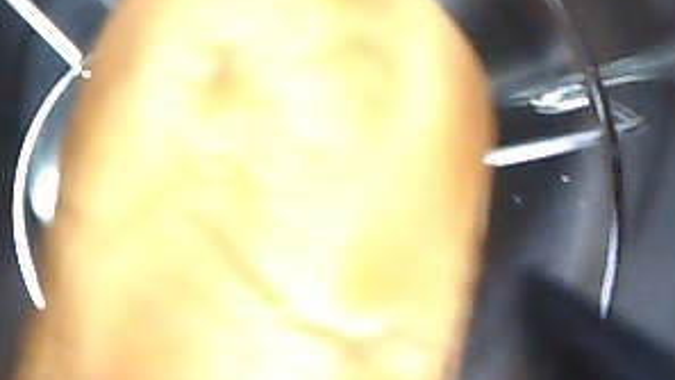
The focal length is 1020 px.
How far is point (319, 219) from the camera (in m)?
0.103
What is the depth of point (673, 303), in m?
0.132
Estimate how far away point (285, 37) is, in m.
0.106
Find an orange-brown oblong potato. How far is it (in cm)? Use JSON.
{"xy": [257, 294], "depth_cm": 10.2}
